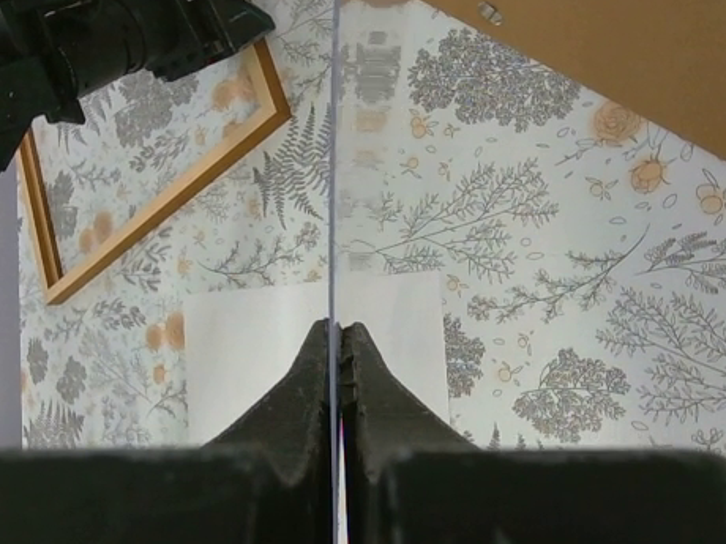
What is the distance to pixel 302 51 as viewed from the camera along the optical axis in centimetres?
53.4

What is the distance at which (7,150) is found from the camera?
1.252ft

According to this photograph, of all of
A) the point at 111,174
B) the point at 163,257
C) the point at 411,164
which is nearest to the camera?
the point at 411,164

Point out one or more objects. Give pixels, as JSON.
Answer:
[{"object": "thin pane", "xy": [344, 119]}]

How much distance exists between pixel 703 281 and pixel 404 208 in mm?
206

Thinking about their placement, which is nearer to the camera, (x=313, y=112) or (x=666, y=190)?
(x=666, y=190)

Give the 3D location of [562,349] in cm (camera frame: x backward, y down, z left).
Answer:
(-39.9, 4.9, -12.8)

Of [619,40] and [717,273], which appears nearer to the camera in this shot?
[717,273]

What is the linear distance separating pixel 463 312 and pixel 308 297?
0.478 feet

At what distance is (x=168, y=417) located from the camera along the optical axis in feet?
2.099

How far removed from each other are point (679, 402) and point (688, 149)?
0.480 feet

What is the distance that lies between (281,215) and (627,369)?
307 mm

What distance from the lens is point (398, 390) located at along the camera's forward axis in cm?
10.1

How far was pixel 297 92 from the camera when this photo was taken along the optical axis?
21.15 inches

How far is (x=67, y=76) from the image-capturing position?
401 millimetres

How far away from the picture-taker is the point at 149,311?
2.169 feet

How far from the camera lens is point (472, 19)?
43.7 cm

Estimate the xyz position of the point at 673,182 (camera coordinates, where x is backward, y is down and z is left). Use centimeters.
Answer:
(-36.2, -5.2, -18.0)
